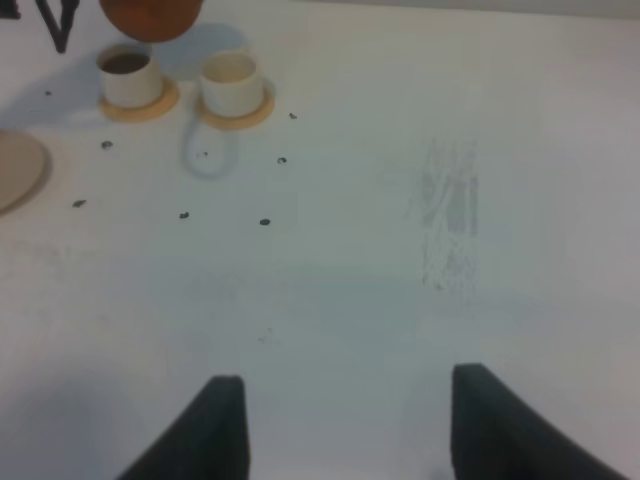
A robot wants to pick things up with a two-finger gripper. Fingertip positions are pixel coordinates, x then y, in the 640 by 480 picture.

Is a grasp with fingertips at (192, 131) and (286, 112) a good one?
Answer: No

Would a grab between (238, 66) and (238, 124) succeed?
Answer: Yes

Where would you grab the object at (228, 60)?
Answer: [[191, 95], [274, 94]]

